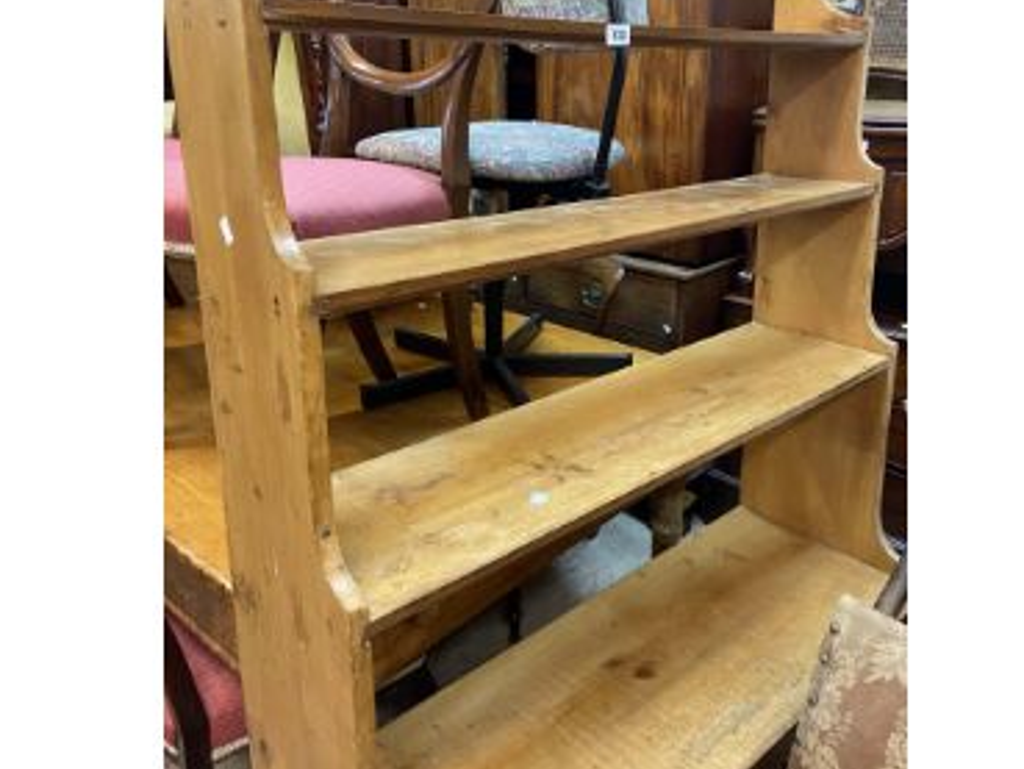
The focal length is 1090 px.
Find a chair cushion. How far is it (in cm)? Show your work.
Location: (328, 195)
Opposite edges: (167, 195), (445, 198)
Span in the image = √((445 − 167)² + (198 − 195)²) = 278 px
Real span ≈ 42.8 cm
Depth = focal length × real span ÷ span in the image = 1090 × 42.8 ÷ 278 = 167.8 cm
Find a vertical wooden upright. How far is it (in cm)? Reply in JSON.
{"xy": [822, 273], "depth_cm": 166.1}
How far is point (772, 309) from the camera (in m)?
1.743
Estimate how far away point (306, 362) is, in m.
1.011
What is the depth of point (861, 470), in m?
1.717
